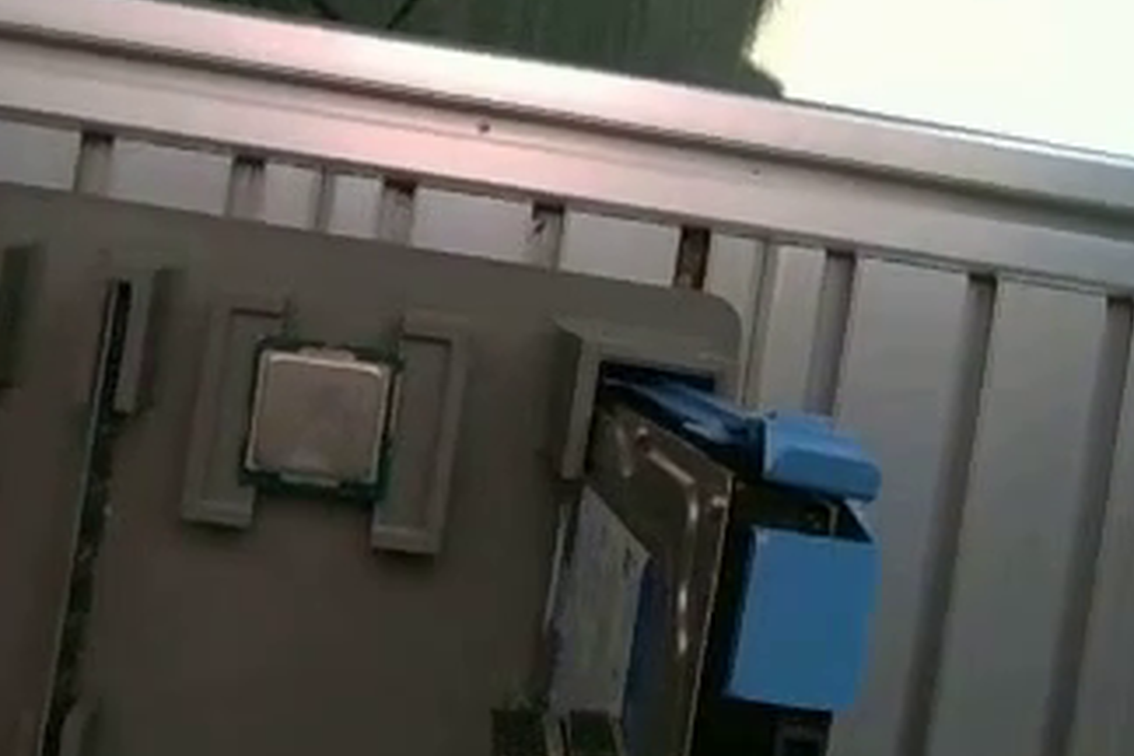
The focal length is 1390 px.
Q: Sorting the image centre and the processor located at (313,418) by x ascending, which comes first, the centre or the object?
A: the object
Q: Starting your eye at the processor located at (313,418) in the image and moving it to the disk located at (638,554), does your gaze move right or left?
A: right
